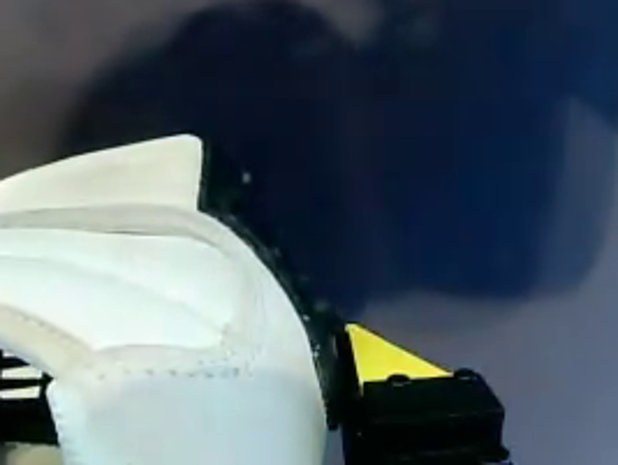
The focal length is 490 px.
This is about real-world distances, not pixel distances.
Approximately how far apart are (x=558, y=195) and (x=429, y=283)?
6.8 centimetres

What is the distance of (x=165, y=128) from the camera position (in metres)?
0.149

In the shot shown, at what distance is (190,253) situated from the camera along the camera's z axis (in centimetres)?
8.7

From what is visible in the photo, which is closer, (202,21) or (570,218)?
(202,21)

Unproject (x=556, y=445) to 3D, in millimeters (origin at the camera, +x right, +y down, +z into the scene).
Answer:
(131, 121, 222)

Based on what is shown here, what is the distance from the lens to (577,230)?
0.628 feet

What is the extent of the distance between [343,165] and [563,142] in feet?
0.316

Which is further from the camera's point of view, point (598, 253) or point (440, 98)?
point (598, 253)

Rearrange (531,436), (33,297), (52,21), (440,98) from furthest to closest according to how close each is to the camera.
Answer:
(531,436) > (440,98) > (52,21) > (33,297)

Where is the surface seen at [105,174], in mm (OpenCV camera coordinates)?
(-50, -13, 111)

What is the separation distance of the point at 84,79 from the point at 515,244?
0.171 metres

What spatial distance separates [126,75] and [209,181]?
0.058 meters

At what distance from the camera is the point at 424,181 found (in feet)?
0.560

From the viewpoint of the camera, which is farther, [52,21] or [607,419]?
[607,419]

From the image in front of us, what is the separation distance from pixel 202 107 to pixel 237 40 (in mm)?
25

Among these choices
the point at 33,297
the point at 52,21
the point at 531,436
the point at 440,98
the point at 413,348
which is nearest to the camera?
the point at 33,297

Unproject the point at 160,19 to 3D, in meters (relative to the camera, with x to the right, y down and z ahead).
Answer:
(-0.048, -0.067, 0.140)

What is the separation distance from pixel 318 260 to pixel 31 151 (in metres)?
0.105

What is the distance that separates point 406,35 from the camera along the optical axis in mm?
157

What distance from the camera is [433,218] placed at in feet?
0.574

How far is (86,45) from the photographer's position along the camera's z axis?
137 millimetres

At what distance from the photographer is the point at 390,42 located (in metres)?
0.156

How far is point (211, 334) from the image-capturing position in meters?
0.077
